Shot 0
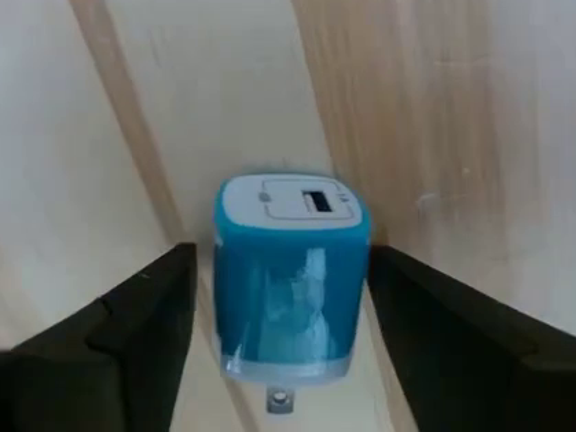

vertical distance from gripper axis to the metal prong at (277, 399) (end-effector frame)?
1.5 centimeters down
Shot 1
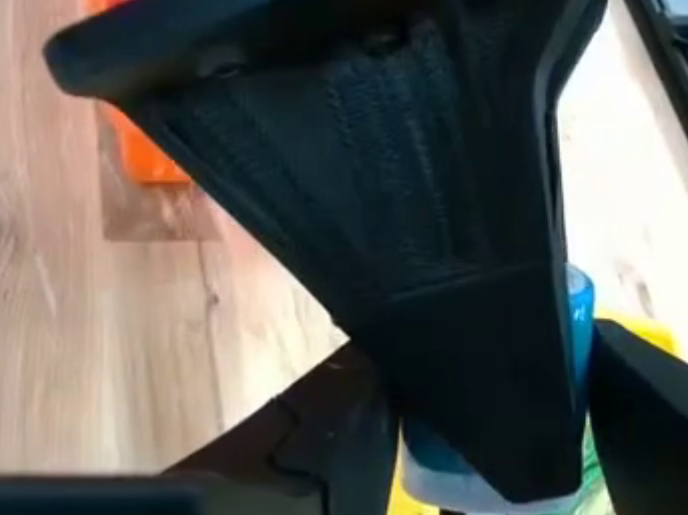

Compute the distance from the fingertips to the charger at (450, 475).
2.2 centimeters
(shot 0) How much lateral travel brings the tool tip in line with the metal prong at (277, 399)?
0.4 centimeters left
